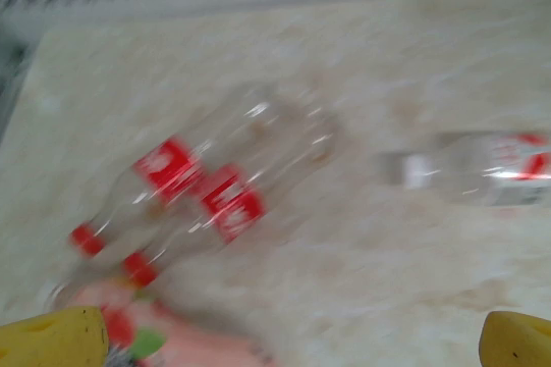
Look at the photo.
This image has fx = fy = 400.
How far is the bottle at 478,168 from the end effector fingertips? I need it in centimetres. Reply in plain English.
The gap from the gripper tips to the bottle at 478,168 is around 31.6 cm.
